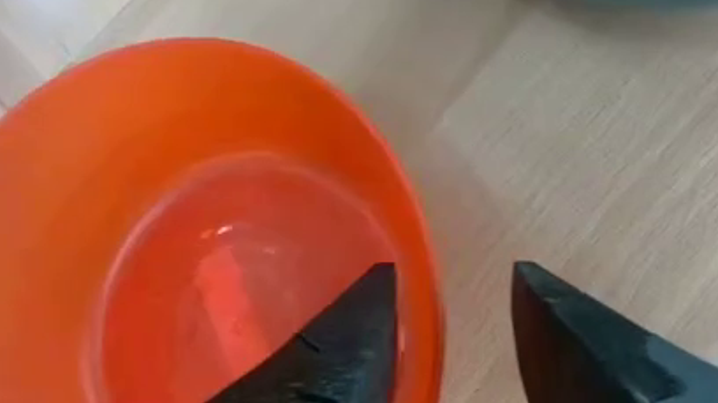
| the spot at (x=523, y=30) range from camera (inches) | 6.2 |
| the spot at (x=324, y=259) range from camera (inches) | 5.9 |
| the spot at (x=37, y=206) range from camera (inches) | 5.7 |
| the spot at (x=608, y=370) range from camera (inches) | 2.6 |
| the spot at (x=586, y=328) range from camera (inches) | 3.0 |
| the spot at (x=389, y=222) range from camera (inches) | 5.5 |
